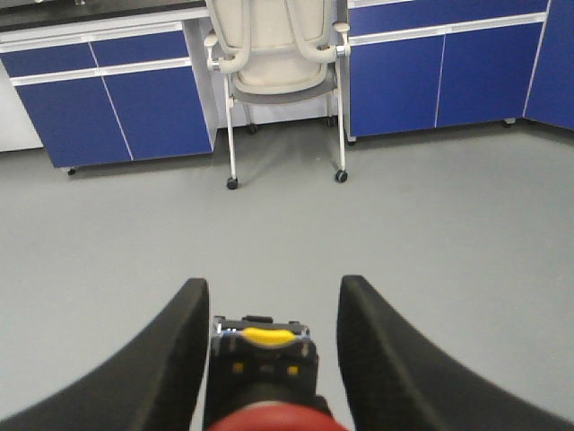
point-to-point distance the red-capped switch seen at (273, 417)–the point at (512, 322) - 1.41 meters
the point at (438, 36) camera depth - 1.80 meters
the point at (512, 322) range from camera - 1.29 meters
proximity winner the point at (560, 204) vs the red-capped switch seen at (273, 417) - the red-capped switch seen at (273, 417)
